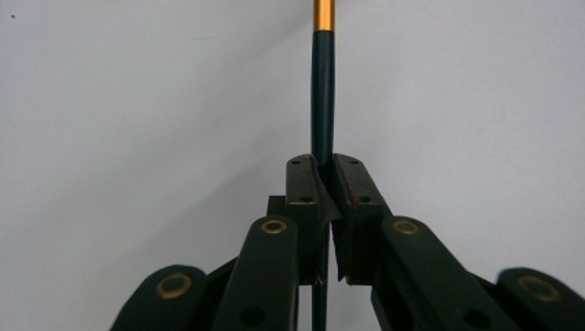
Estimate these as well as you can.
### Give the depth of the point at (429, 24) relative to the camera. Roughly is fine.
17 centimeters

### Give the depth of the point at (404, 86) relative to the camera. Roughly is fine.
16 centimeters

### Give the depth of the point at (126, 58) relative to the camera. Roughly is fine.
16 centimeters

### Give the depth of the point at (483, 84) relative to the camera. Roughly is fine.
16 centimeters

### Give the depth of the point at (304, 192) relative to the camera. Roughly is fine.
7 centimeters

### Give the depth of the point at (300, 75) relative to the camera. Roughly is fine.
16 centimeters

